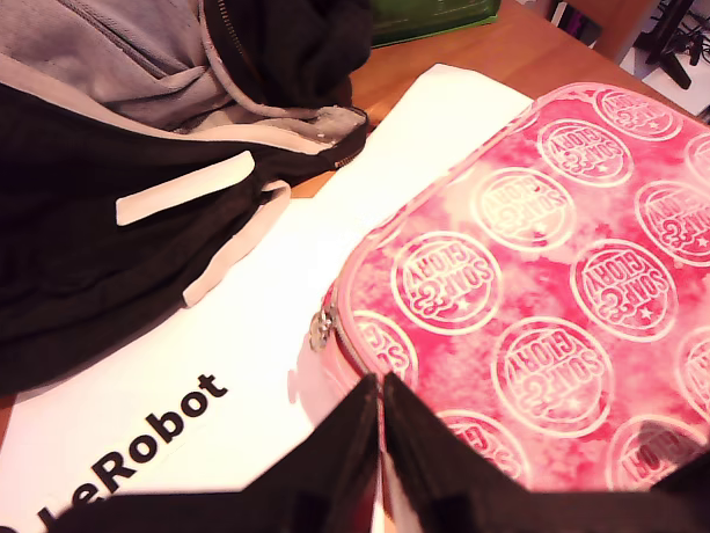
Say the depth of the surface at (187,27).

Roughly 36.9 centimeters

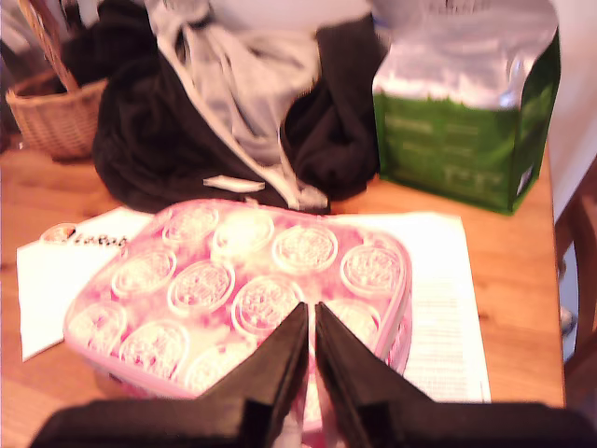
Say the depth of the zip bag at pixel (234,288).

Roughly 33.1 centimeters

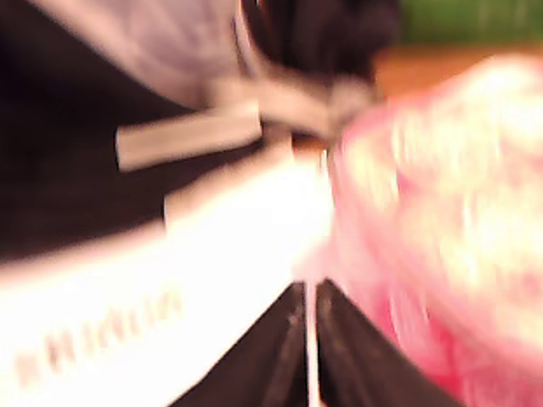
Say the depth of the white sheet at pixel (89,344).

Roughly 42.7 centimeters

